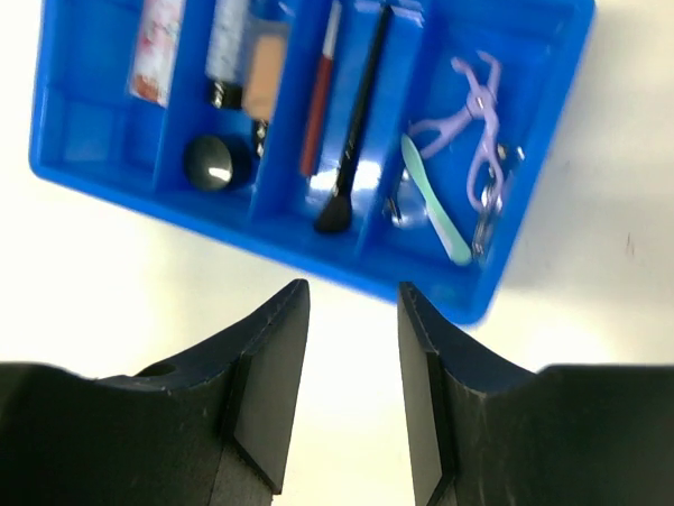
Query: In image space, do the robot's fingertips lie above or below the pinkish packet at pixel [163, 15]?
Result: In the frame, the robot's fingertips are below the pinkish packet at pixel [163, 15].
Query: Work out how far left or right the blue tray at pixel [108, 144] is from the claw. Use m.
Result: 0.220 metres to the left or so.
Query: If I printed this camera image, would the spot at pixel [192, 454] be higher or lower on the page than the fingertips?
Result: In the camera image, the spot at pixel [192, 454] appears lower than the fingertips.
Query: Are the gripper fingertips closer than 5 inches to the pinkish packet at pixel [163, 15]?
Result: Nope.
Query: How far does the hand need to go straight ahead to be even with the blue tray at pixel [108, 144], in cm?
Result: 21.8 centimetres forward.
